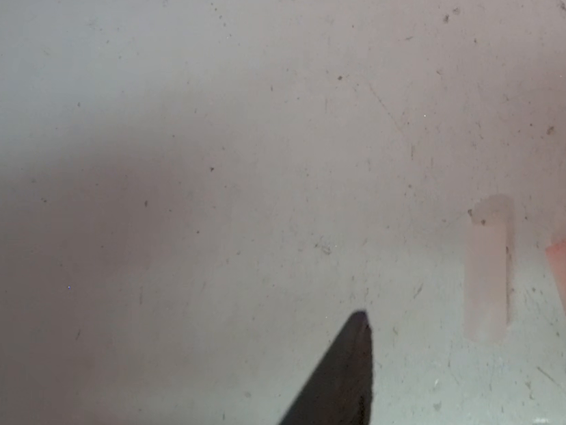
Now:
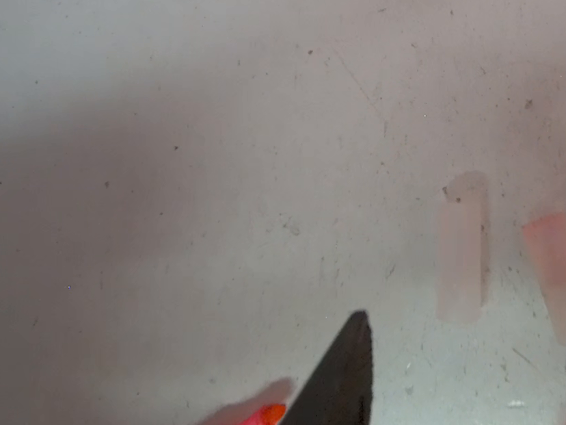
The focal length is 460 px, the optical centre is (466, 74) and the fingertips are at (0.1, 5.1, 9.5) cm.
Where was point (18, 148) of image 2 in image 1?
[61, 168]
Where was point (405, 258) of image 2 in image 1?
[432, 277]
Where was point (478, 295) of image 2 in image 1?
[503, 314]
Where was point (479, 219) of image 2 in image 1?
[503, 241]
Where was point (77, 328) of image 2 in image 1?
[118, 341]
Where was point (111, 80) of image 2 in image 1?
[149, 103]
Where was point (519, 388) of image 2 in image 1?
[543, 405]
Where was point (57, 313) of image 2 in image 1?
[98, 327]
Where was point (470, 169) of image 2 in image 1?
[495, 192]
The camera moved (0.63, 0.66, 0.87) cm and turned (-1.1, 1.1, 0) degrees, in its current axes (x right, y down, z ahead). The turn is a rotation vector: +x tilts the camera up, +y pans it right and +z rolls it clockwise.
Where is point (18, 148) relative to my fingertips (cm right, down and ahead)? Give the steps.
Same point in image 1: (61, 168)
Lens distortion: small
With the camera's turn undone = (61, 168) rotated by (1.1, -1.1, 0) degrees = (47, 160)
Parallax in x = 47 - 18 = 29 px
Pixels from centre = 47 - 466 = -419 px
Depth = (focal length · move right - pixels from centre · move ahead) / parallax = (460 · 0.63 - (-419) · 0.87) / 29 = (289.8 - (-364.53)) / 29 = 654.33 / 29 = 22.6 cm
Right of the camera ≈ -22.1 cm
Down from the camera ≈ 3.4 cm
Offset = (right, down, depth) - fingertips = (-22.1, 3.4, 22.6) - (0.1, 5.1, 9.5) = (-22.2, -1.7, 13.1) cm
Is that point where the fingertips would close? no
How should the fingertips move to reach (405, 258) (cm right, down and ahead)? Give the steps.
Same point in image 1: (432, 277)
Lens distortion: small
With the camera's turn undone = (432, 277) rotated by (1.1, -1.1, 0) degrees = (423, 267)
Parallax in x = 423 - 405 = 18 px
Pixels from centre = 423 - 466 = -43 px
Depth = (focal length · move right - pixels from centre · move ahead) / parallax = (460 · 0.63 - (-43) · 0.87) / 18 = (289.8 - (-37.41)) / 18 = 327.21 / 18 = 18.2 cm
Right of the camera ≈ -2.4 cm
Down from the camera ≈ 6.8 cm
Offset = (right, down, depth) - fingertips = (-2.4, 6.8, 18.2) - (0.1, 5.1, 9.5) = (-2.5, 1.7, 8.7) cm
Is that point where the fingertips would close? no
